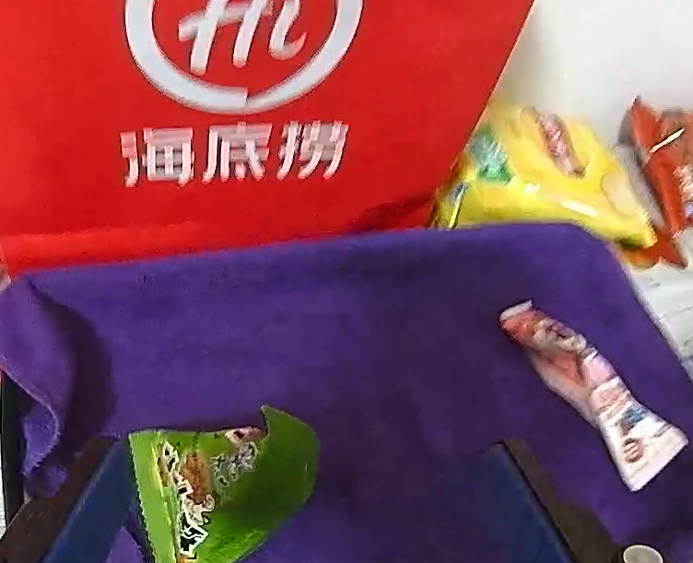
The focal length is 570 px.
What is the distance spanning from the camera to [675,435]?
251mm

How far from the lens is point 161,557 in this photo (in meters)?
0.19

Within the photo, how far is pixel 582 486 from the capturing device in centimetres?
25.3

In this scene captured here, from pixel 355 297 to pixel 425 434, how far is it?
0.08 meters

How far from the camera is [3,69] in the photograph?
0.16 m

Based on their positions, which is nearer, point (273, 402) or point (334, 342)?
point (273, 402)

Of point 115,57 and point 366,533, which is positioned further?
point 366,533

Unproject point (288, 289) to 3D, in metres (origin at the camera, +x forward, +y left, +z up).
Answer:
(0.278, 0.028, -0.004)

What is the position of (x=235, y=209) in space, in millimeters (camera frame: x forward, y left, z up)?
(250, 50, 32)

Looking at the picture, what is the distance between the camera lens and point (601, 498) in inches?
9.80

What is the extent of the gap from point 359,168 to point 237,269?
73 mm

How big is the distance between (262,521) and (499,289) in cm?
18.8

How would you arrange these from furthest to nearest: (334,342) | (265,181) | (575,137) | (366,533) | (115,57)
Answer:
(575,137), (334,342), (265,181), (366,533), (115,57)

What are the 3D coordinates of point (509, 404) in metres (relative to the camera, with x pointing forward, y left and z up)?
(0.277, -0.084, -0.062)

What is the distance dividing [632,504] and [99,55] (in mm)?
310

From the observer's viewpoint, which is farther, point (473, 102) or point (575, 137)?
point (575, 137)

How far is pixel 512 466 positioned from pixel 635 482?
0.648 feet

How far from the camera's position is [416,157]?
0.26 metres

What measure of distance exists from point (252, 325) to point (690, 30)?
46.9cm

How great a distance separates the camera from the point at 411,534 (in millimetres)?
225

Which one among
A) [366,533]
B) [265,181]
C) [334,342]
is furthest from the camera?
[334,342]

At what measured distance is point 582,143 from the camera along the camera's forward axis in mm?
380

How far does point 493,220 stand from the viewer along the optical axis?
325 millimetres
